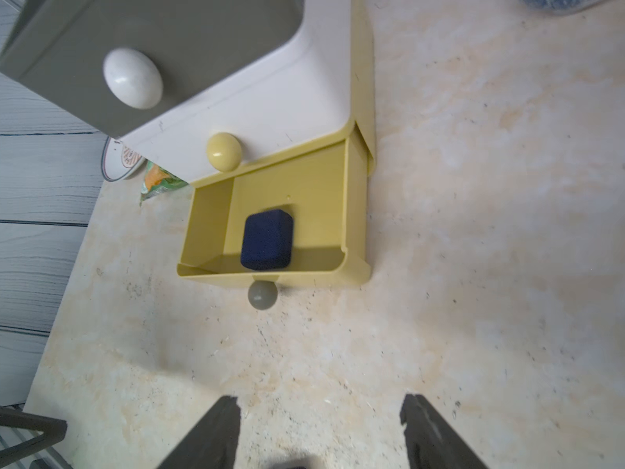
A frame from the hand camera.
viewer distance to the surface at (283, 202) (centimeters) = 31.7
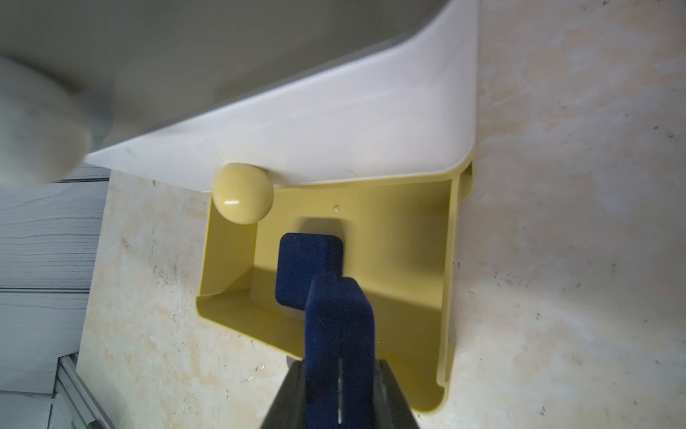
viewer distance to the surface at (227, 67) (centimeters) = 5.2
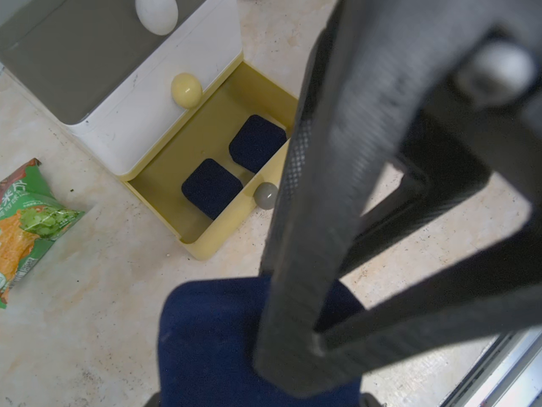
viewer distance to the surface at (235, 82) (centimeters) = 37.0
